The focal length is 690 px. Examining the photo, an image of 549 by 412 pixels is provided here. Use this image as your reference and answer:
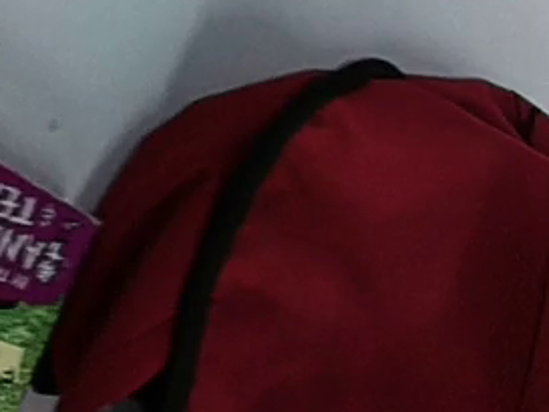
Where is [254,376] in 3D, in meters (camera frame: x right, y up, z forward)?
(-0.007, -0.065, 0.254)

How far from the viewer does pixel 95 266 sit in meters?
0.251

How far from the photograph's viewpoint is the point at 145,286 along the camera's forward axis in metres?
0.234

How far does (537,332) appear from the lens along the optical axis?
1.069 ft

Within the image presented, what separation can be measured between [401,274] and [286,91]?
9.2cm

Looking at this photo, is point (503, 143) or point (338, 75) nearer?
point (338, 75)

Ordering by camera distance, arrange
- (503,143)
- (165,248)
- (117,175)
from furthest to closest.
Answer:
(503,143)
(117,175)
(165,248)

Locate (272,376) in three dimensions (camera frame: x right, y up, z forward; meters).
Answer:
(-0.001, -0.066, 0.259)

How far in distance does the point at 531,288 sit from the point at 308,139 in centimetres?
15.2

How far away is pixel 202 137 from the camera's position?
0.259m

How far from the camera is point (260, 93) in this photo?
0.267m

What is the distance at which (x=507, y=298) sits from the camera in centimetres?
31.9

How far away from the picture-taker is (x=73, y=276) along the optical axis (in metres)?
0.241

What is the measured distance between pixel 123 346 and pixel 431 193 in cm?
14.7

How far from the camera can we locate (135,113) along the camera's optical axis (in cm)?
28.7

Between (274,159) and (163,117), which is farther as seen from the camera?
(163,117)

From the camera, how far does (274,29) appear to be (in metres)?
0.344

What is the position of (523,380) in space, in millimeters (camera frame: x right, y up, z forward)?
(123, -89, 320)

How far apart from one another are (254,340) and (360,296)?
0.169ft

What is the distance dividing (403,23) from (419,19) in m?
0.019

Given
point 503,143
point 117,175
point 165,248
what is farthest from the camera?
point 503,143

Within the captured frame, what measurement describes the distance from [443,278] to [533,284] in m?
0.062

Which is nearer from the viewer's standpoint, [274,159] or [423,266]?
[274,159]
